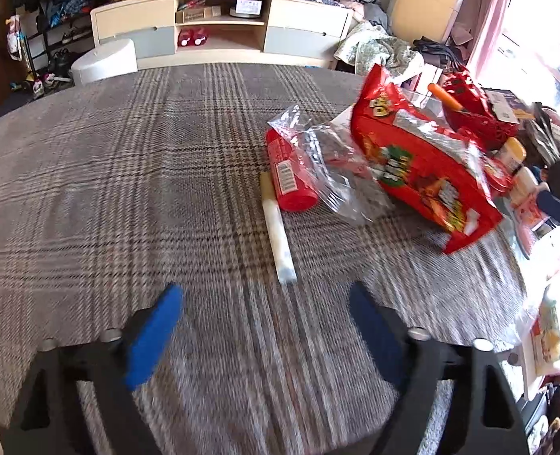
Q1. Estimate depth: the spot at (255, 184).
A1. 22.4 centimetres

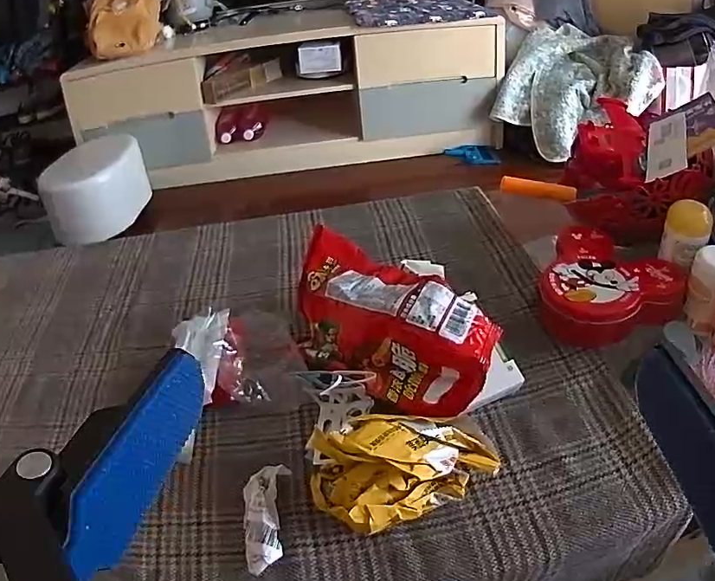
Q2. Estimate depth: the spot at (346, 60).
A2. 159.7 centimetres

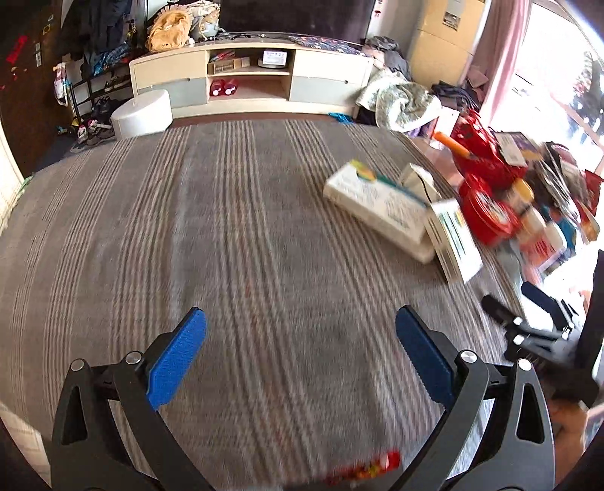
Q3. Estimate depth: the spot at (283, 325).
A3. 19.4 centimetres

